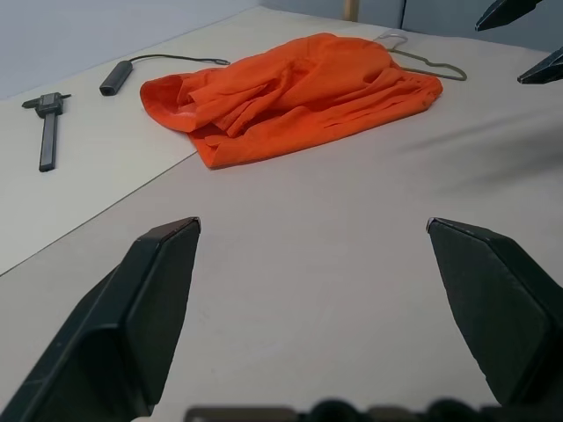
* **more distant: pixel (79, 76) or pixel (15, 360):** pixel (79, 76)
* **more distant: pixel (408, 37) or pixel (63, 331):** pixel (408, 37)
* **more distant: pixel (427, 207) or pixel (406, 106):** pixel (406, 106)
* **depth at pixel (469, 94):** 486 millimetres
